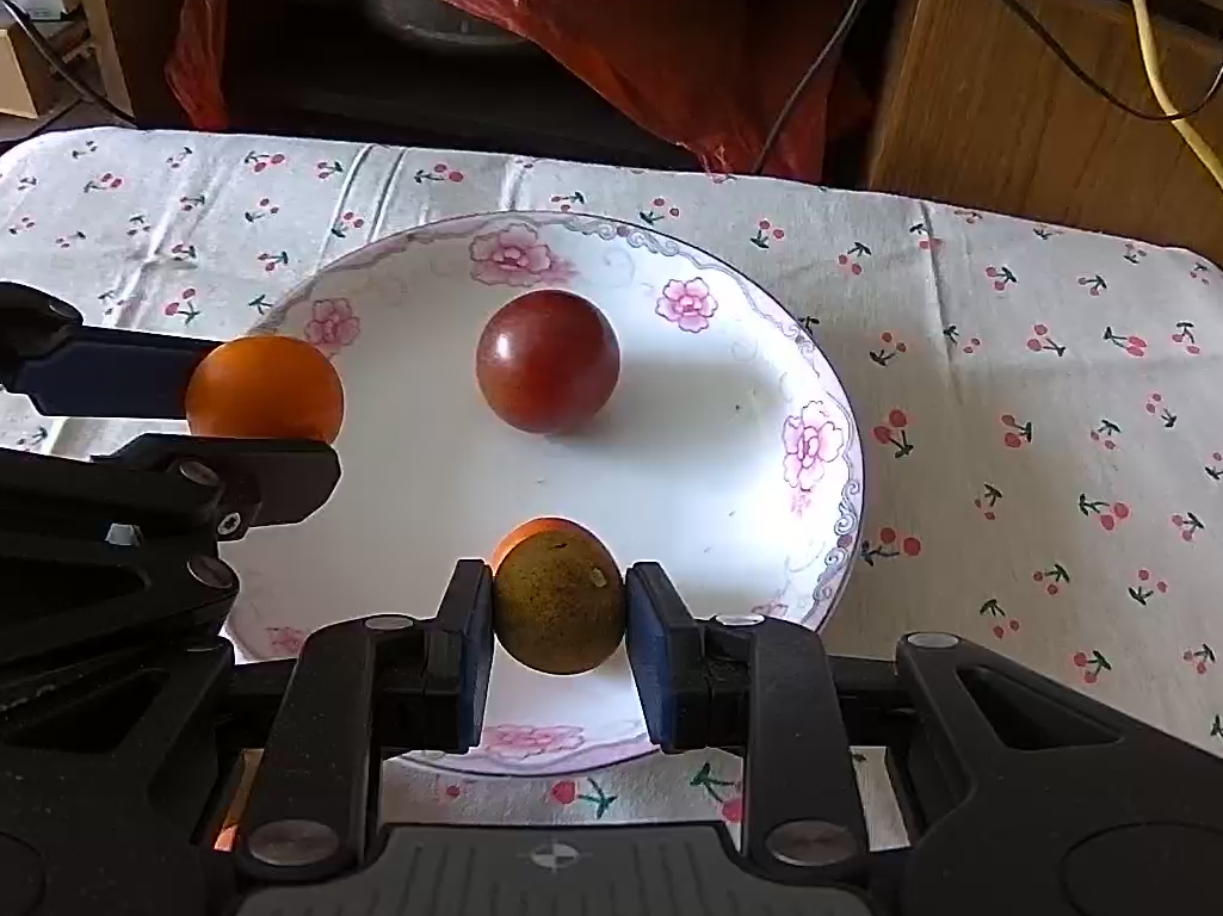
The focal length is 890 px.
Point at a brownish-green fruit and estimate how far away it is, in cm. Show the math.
Pixel: (557, 580)
Endpoints: (557, 519), (560, 674)
Size in pixels = √((560 - 557)² + (674 - 519)²) = 155 px
Real size ≈ 2.5 cm
Distance = focal length × real size / size in pixels = 890 × 2.5 / 155 = 14.4 cm
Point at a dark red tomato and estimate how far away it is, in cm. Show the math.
Pixel: (551, 353)
Endpoints: (547, 290), (547, 433)
Size in pixels = 433 - 290 = 143 px
Real size ≈ 4.1 cm
Distance = focal length × real size / size in pixels = 890 × 4.1 / 143 = 25.5 cm
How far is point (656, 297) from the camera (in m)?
0.285
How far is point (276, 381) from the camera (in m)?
0.175
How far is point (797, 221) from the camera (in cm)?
32.1
